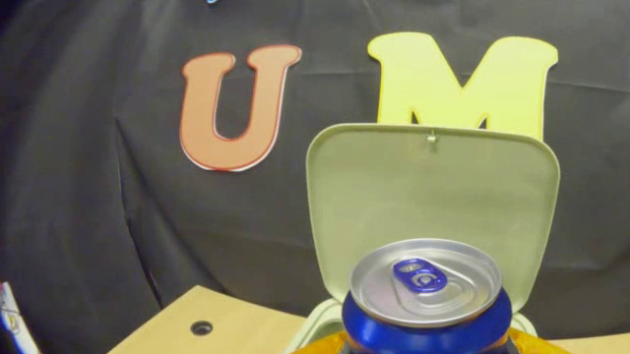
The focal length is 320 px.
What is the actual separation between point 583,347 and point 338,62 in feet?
2.70

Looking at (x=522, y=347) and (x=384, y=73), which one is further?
(x=384, y=73)

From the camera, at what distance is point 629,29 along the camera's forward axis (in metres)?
0.28

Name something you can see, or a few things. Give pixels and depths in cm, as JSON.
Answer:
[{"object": "pop can", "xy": [425, 330], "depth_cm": 8.5}]

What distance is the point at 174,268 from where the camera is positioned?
0.83 m

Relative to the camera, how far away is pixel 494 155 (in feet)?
0.62

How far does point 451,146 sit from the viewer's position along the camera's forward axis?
0.20 meters

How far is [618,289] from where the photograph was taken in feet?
1.15

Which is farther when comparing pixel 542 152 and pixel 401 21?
pixel 401 21

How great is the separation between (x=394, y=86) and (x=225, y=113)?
363 mm

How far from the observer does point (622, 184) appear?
0.33 meters

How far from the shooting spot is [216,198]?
2.272 feet

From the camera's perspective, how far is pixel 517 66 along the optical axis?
42.0 cm

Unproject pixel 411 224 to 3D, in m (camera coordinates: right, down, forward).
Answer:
(0.073, 0.042, 0.230)

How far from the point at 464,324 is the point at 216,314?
73.8cm

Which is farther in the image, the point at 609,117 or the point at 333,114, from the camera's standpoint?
the point at 333,114

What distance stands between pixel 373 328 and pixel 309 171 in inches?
6.49

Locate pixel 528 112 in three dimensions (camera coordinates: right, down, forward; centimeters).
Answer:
(34.2, -13.1, 42.3)
